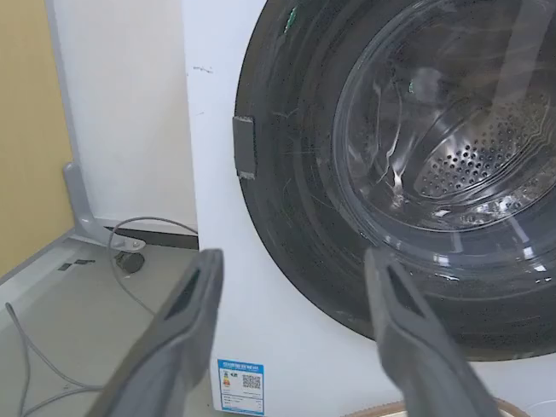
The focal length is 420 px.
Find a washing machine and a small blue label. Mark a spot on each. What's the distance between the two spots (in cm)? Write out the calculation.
Washing machine: at (509, 108), depth ≈ 43.9 cm
Small blue label: at (240, 377), depth ≈ 60.1 cm
Difference across the image ≈ 46.2 cm
Depth difference = 60.1 - 43.9 = 16.2 cm
Total distance = √(difference across the image² + depth difference²) = √(46.2² + 16.2²) = 49.0 cm
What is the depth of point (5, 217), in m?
0.85
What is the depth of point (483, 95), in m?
0.43
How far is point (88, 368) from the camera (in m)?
0.76
